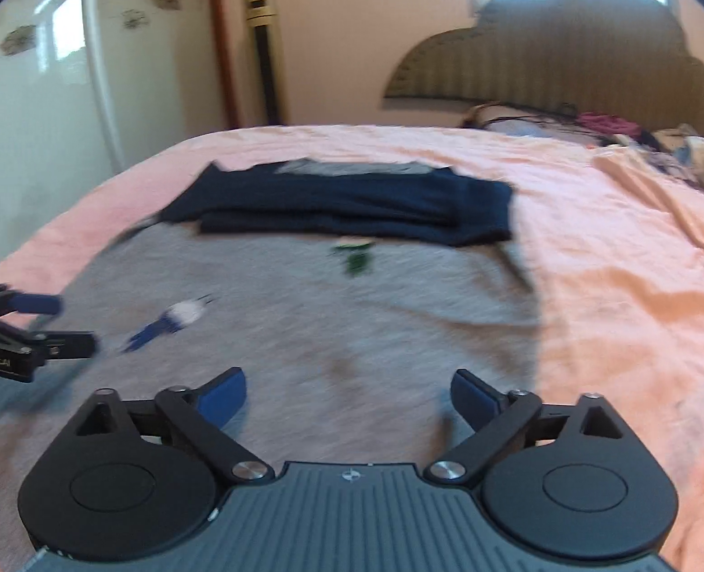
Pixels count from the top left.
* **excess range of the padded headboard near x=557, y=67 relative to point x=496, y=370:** 31 inches.
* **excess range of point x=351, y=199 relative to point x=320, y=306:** 4 inches.
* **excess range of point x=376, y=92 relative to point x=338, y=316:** 41 inches.
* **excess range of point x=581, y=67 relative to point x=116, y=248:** 24 inches.
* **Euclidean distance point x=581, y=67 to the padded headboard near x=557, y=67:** 5 inches.
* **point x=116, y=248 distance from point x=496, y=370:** 15 inches.
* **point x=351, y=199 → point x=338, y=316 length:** 6 inches.
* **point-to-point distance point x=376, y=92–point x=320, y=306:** 53 inches.
